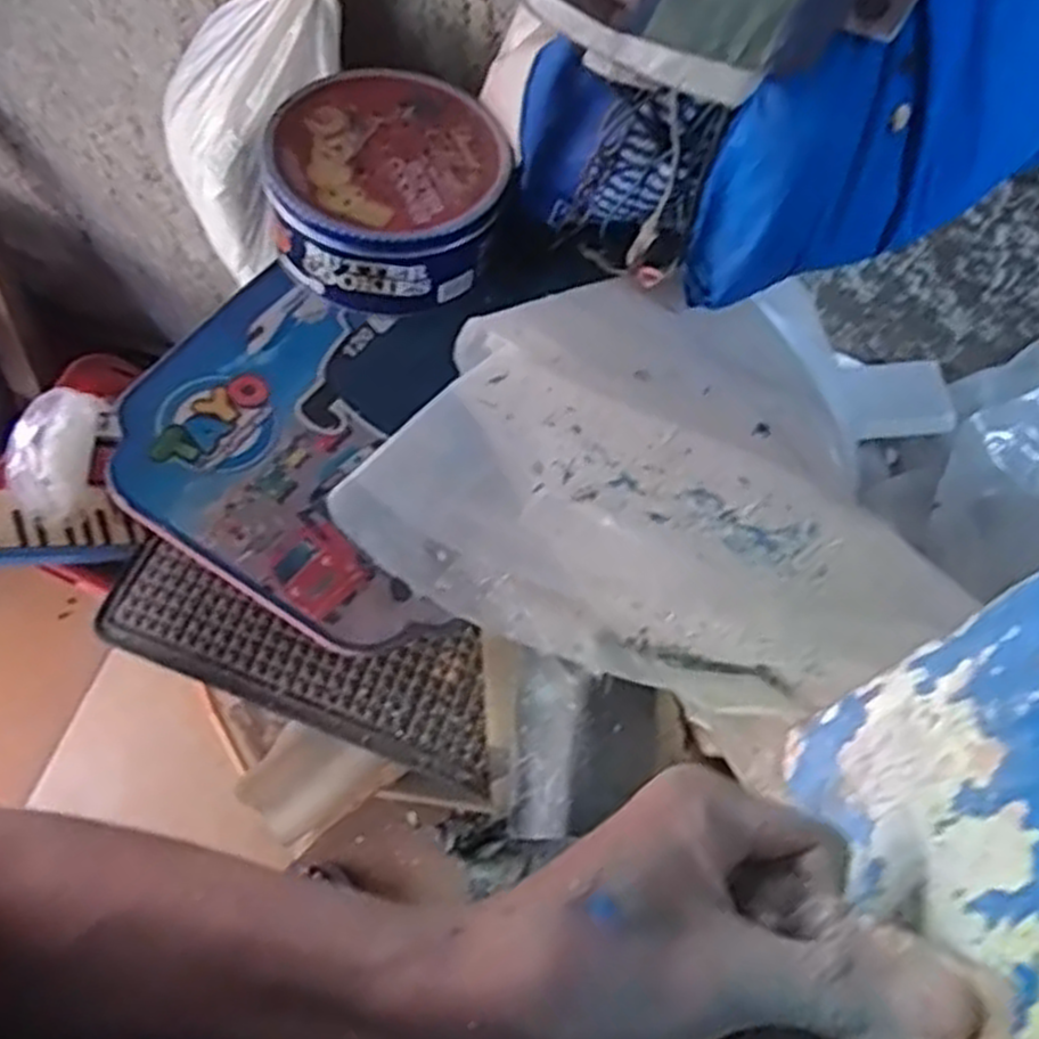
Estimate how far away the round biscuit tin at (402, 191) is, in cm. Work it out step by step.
Opposite edges: (260, 175), (513, 175)
Physical size ≈ 20.1 cm
Apparent size = 513 - 260 = 253 px
Focal length ≈ 910 px
Depth = focal length · physical size / apparent size = 910 · 20.1 / 253 = 72.3 cm
